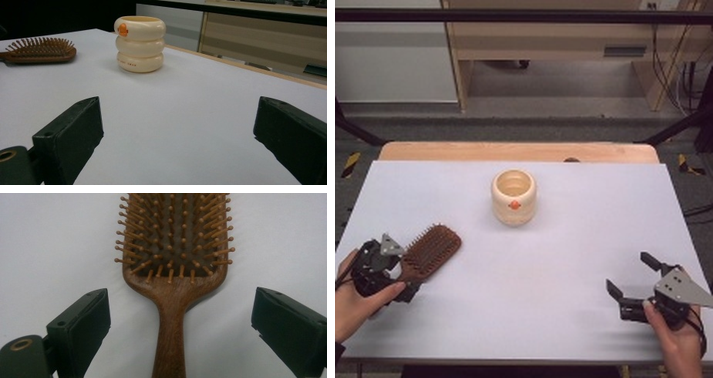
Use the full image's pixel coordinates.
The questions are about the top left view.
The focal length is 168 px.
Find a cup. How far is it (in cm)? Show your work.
Location: (139, 43)
Endpoints: (115, 44), (164, 44)
Size in pixels = 164 − 115 = 49 px
Actual size ≈ 9.7 cm
Depth = focal length × actual size ÷ size in pixels = 168 × 9.7 ÷ 49 = 33.3 cm
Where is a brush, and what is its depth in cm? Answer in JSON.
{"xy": [41, 49], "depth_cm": 36.5}
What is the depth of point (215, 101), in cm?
27.3
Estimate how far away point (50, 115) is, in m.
0.217
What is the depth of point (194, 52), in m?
0.552
